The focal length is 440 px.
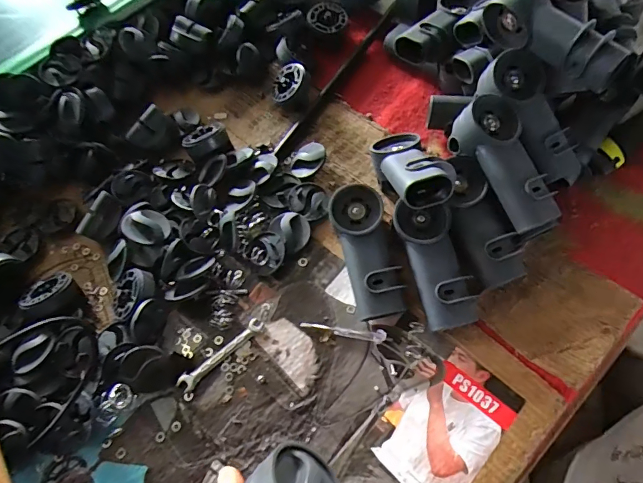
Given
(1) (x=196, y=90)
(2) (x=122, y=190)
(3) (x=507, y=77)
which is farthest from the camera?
(1) (x=196, y=90)

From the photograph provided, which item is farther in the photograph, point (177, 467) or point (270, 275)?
point (270, 275)

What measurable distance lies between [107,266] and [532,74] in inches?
23.36

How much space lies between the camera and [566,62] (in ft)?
1.597

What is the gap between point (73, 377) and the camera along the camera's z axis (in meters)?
0.528

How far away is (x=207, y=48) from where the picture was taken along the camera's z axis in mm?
709

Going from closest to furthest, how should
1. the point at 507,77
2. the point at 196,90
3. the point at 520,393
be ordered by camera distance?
the point at 520,393 < the point at 507,77 < the point at 196,90

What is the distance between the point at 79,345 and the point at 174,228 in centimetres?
17.9

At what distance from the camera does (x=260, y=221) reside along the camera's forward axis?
1.927ft

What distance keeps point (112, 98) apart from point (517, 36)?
57.0 cm

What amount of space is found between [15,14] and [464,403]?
988mm

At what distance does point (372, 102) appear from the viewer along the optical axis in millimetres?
679

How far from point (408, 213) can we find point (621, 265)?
26.3 centimetres

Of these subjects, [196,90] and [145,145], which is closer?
[145,145]

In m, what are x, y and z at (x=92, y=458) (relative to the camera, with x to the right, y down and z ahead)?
(-0.259, 0.245, 0.494)

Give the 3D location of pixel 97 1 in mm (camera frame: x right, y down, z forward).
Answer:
(-369, -394, 717)

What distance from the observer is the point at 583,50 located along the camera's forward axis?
46.4 centimetres

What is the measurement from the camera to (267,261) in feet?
1.842

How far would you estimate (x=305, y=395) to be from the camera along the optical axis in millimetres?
501

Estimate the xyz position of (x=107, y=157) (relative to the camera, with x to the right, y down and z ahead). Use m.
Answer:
(-0.322, -0.127, 0.657)

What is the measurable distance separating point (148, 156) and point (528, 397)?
57.3 cm

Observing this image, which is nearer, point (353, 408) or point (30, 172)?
point (353, 408)

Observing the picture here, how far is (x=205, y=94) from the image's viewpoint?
70.6 cm
